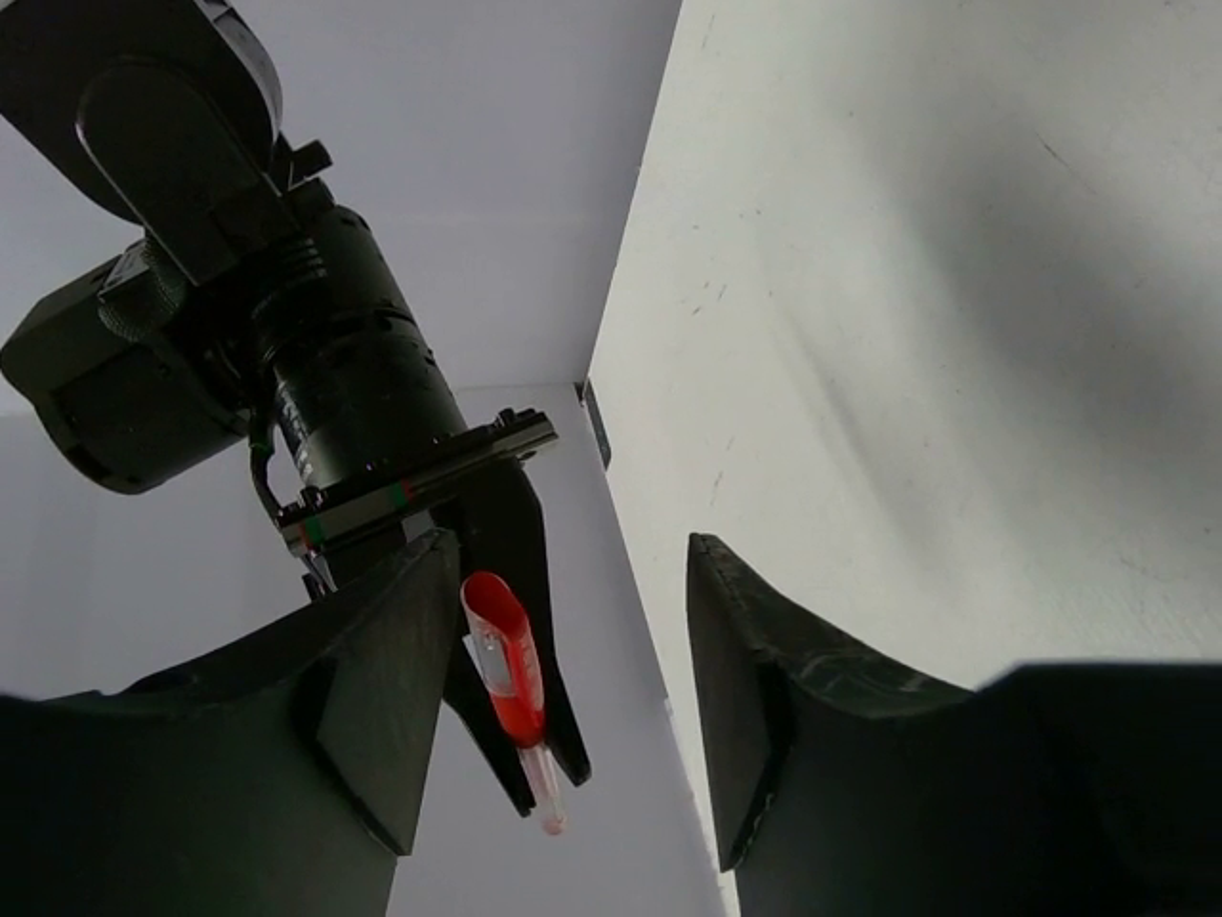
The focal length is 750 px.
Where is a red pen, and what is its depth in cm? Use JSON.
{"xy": [503, 639], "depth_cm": 14.5}
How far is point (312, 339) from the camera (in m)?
0.236
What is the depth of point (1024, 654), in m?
0.295
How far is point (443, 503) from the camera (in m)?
0.199
